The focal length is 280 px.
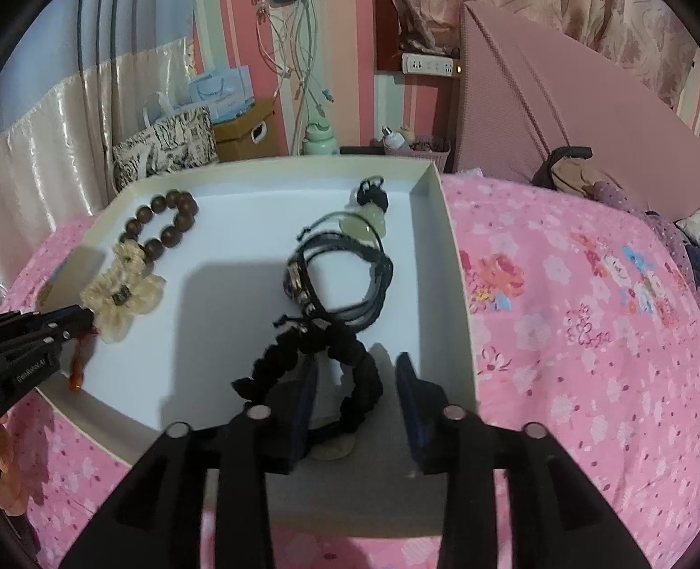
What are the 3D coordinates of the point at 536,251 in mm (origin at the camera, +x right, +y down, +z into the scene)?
(142, -25, 177)

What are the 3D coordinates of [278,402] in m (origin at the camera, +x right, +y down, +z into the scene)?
(-0.024, 0.039, 0.085)

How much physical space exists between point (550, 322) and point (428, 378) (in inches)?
3.53

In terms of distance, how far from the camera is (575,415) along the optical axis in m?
0.105

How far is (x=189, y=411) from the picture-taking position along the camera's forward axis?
126 mm

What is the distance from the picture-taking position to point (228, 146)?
1.869 ft

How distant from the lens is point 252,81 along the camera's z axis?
65.7 cm

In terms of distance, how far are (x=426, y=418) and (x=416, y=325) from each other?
8.3cm

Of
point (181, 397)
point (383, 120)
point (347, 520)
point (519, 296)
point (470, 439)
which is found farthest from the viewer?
point (383, 120)

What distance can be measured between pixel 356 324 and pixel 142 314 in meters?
0.159

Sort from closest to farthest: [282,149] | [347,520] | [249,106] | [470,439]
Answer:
1. [470,439]
2. [347,520]
3. [249,106]
4. [282,149]

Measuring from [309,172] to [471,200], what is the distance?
142 millimetres

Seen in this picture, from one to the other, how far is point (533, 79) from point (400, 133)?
0.453 m

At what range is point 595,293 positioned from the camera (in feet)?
0.482

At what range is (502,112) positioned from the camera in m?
0.571

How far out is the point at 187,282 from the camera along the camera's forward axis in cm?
18.2

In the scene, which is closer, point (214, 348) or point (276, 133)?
point (214, 348)

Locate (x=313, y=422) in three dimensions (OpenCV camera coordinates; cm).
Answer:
(-1.8, 6.7, 12.4)

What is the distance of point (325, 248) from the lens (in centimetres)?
18.7

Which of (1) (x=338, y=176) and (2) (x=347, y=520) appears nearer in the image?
(2) (x=347, y=520)

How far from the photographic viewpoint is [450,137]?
0.724 m

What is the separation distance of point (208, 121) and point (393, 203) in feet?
1.707

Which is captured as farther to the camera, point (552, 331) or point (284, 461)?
point (552, 331)
